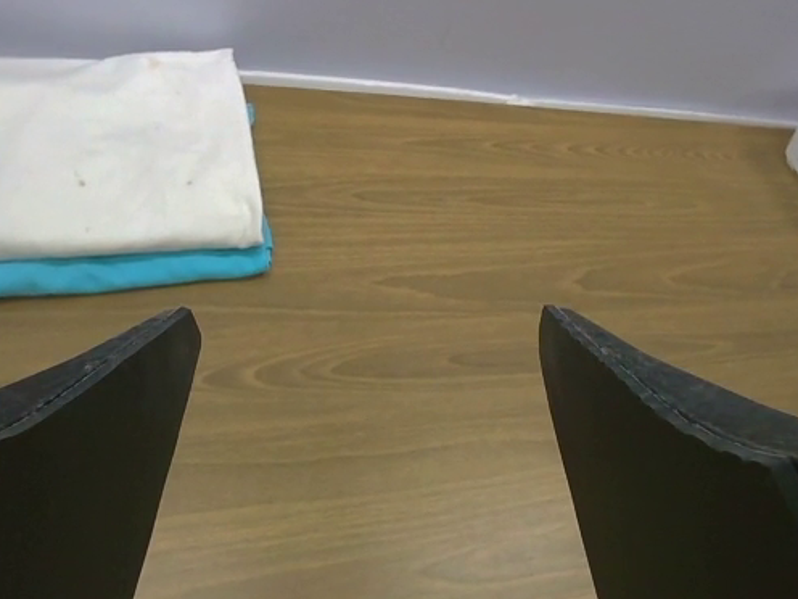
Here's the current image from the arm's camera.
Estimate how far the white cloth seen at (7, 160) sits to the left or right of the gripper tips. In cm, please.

left by 26.9 cm

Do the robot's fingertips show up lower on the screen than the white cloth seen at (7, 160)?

yes

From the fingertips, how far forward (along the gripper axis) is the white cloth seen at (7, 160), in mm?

251 mm

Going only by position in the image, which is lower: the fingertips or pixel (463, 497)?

pixel (463, 497)

